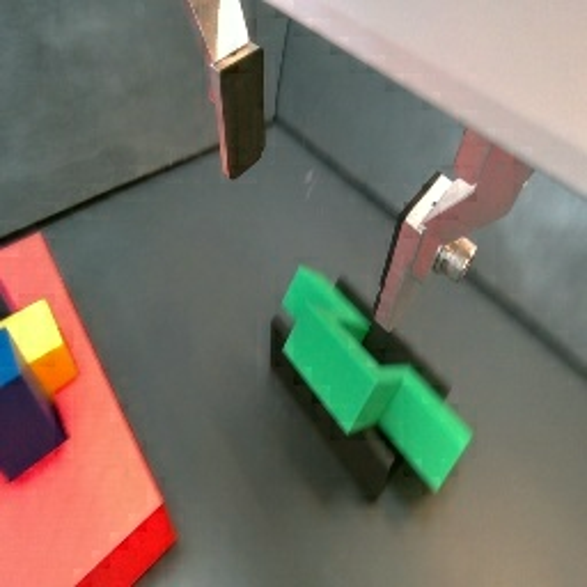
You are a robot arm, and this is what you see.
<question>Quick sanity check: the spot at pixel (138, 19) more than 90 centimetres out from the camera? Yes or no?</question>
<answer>No</answer>
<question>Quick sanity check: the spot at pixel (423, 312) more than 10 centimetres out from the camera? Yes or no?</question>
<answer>Yes</answer>
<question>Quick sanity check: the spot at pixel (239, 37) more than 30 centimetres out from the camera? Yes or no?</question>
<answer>No</answer>
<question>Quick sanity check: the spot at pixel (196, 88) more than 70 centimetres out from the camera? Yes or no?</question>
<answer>No</answer>
